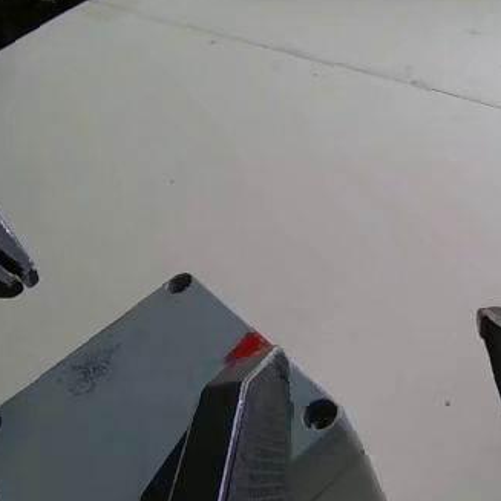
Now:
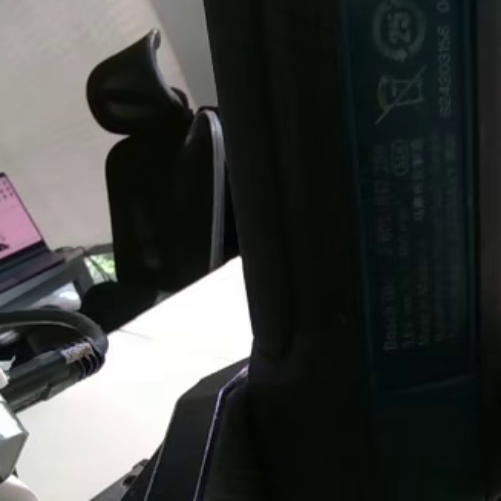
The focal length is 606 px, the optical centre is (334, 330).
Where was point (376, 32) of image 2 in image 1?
moved
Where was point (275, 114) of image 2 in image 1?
moved
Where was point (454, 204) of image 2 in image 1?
moved
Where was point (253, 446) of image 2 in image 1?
on the gripper
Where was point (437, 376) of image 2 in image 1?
moved
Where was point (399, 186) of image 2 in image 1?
moved
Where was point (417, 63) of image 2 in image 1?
moved
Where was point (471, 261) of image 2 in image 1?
moved
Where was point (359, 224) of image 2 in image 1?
moved
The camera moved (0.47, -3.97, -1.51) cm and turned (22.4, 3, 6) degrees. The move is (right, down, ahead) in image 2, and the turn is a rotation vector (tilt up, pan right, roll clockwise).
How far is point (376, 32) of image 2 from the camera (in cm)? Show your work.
Same point in image 1: it moved, so can't triangulate
Depth by eye ~ 5.6 cm
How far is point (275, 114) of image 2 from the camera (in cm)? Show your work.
Same point in image 1: it moved, so can't triangulate
Depth by eye ~ 6.0 cm
